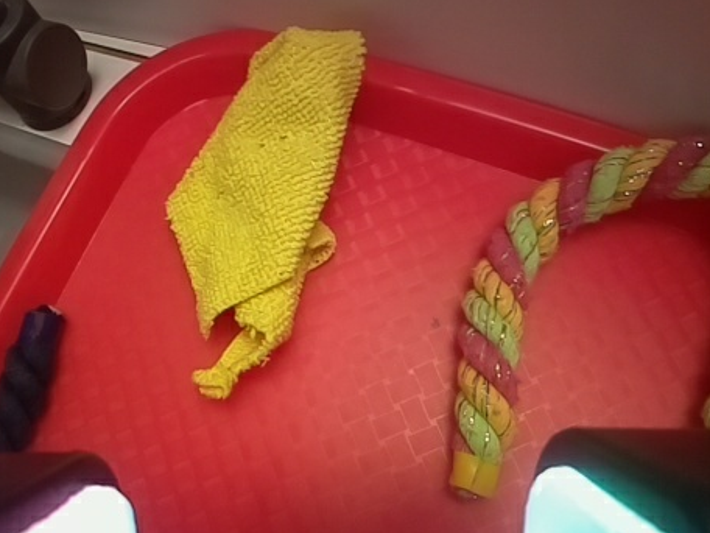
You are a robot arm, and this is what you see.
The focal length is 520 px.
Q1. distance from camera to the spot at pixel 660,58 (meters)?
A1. Estimated at 0.143 meters.

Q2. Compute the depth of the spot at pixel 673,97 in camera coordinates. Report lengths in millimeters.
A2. Approximately 151 millimeters.

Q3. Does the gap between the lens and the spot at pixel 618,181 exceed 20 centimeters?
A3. No

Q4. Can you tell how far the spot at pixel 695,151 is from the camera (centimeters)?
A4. The camera is 15.1 centimeters from the spot at pixel 695,151.

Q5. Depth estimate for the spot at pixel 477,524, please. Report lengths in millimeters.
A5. It's about 144 millimeters away.

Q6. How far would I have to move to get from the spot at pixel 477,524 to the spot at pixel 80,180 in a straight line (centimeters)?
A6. That's roughly 17.3 centimeters.

